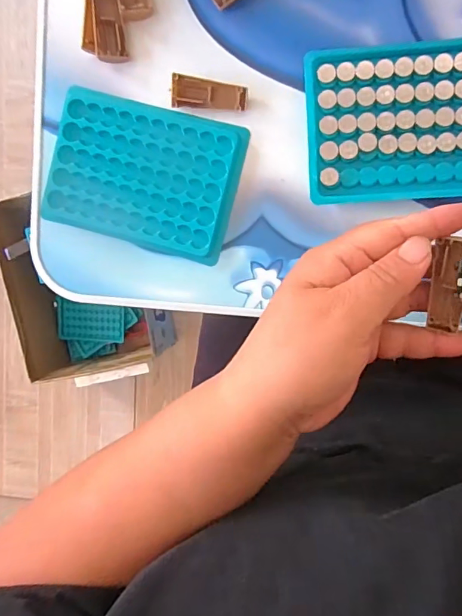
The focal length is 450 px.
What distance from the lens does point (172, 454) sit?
237 mm

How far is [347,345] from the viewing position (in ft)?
0.638

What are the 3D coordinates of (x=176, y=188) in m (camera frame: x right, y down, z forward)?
(-0.036, -0.080, 0.299)

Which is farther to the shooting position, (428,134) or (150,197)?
(150,197)

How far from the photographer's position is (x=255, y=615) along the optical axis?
0.619 feet

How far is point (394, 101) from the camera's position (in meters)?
0.259

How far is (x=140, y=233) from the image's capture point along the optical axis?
0.308 metres

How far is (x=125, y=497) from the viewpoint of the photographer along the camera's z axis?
0.247 meters

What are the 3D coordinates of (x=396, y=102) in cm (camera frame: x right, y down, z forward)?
(10.0, -12.4, 25.9)

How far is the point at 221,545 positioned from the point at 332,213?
198 millimetres

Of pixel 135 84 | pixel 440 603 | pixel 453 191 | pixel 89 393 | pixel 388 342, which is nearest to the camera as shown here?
pixel 440 603

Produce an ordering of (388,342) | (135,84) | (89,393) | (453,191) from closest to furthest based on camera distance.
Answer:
1. (388,342)
2. (453,191)
3. (135,84)
4. (89,393)

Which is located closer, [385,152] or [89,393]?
[385,152]

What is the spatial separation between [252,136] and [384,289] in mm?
150

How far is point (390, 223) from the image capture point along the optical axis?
0.711ft

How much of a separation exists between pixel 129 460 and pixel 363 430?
16.0 cm

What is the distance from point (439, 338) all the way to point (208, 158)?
0.588 feet

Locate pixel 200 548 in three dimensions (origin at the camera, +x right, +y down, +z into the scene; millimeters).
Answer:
(-14, 111, 224)

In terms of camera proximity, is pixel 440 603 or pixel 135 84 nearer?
pixel 440 603

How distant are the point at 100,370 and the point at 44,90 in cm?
51.7

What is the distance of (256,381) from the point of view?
0.205m

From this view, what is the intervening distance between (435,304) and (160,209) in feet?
0.598

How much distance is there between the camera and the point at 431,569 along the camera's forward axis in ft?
0.645
